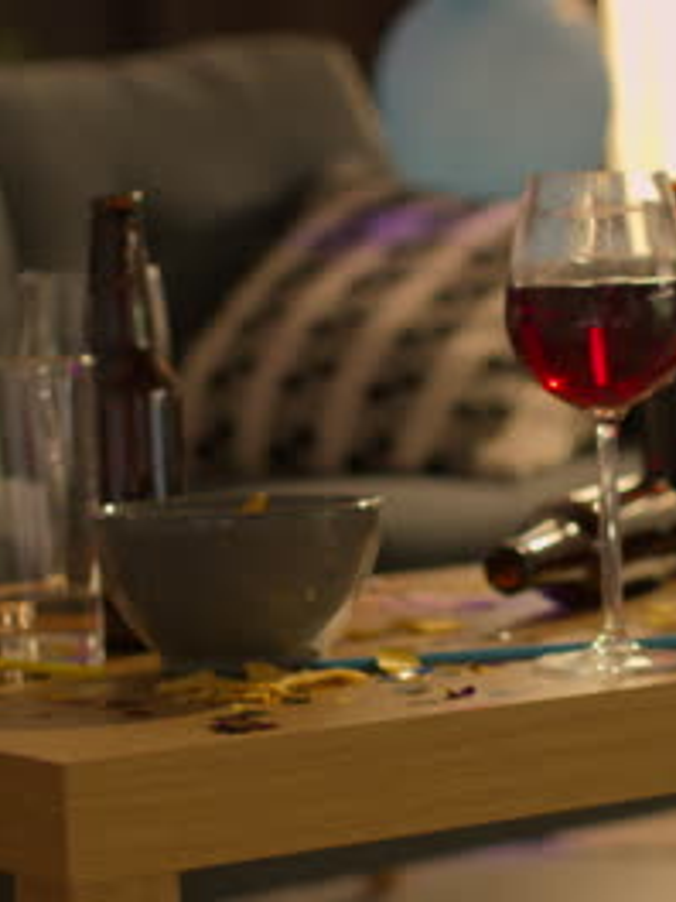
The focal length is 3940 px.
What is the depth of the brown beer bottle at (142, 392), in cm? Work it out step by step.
Edge pixels: (118, 193), (144, 649)
True size ≈ 21.9 cm
Size in pixels = √((144 − 118)² + (649 − 193)²) = 457 px
Depth = focal length × true size ÷ size in pixels = 3940 × 21.9 ÷ 457 = 188.8 cm
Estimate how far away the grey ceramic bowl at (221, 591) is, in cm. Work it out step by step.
Edge pixels: (100, 568), (376, 559)
True size ≈ 12.0 cm
Size in pixels = √((376 − 100)² + (568 − 559)²) = 276 px
Depth = focal length × true size ÷ size in pixels = 3940 × 12.0 ÷ 276 = 171.3 cm
